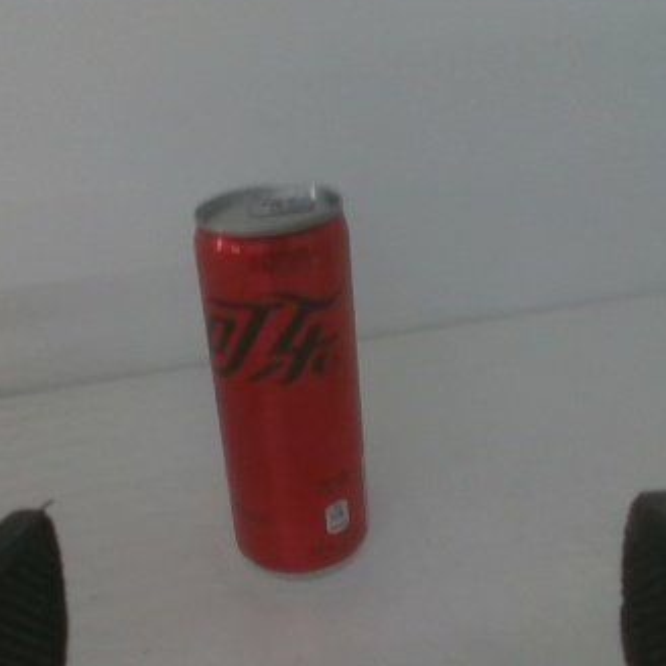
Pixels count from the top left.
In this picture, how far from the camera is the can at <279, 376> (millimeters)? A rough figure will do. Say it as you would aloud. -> three hundred fifteen millimetres
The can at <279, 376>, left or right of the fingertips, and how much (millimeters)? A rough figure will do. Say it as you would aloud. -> left: fourteen millimetres
